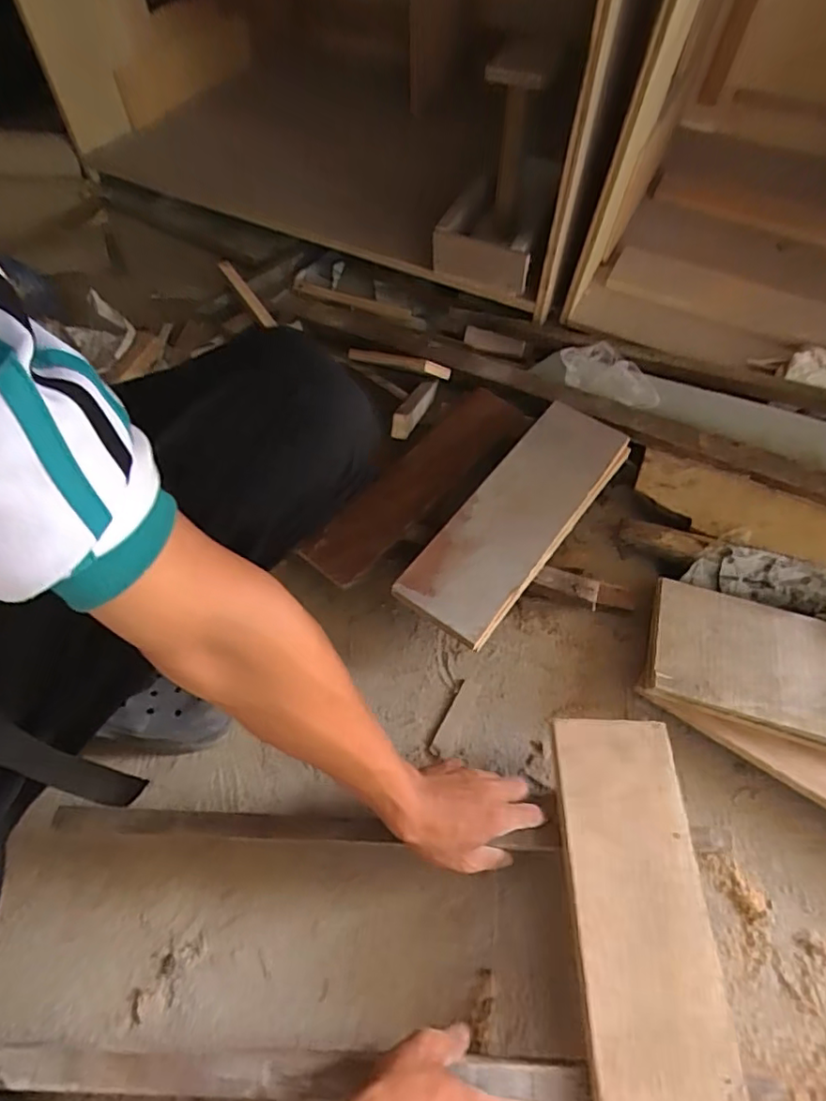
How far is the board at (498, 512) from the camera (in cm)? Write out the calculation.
Edges: (591, 417), (433, 620)
Real span ≈ 30.6 cm
Span in pixels = √((591 - 433)² + (620 - 417)²) = 257 px
Focal length ≈ 590 px
Depth = focal length × real span / span in pixels = 590 × 30.6 / 257 = 70.2 cm
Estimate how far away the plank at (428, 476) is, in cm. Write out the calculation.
Edges: (322, 576), (508, 400)
Real span ≈ 32.8 cm
Span in pixels = √((508 - 322)² + (576 - 400)²) = 256 px
Depth = focal length × real span / span in pixels = 590 × 32.8 / 256 = 75.6 cm
